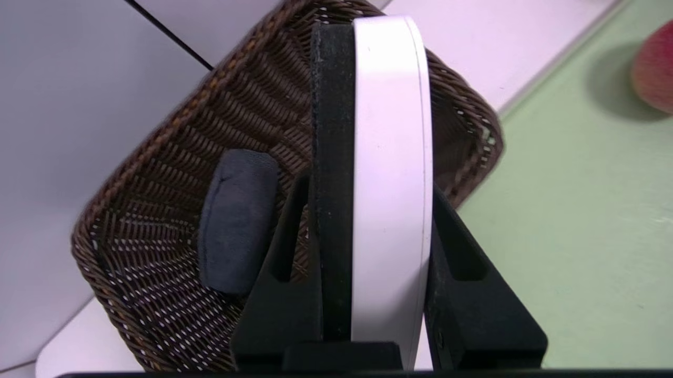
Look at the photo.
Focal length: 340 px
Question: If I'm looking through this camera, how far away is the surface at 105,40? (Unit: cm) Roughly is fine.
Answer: About 20 centimetres

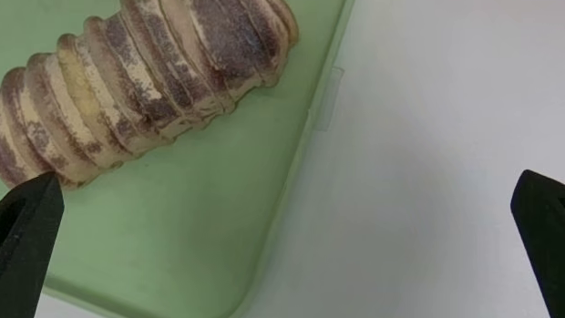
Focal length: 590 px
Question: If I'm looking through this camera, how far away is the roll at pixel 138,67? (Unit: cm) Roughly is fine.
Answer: About 25 centimetres

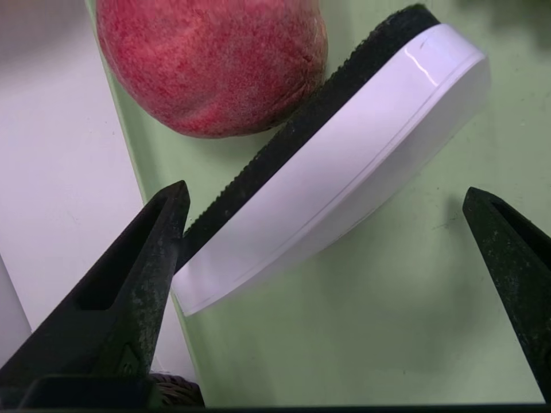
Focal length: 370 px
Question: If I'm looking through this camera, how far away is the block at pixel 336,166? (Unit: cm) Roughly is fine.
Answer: About 10 centimetres

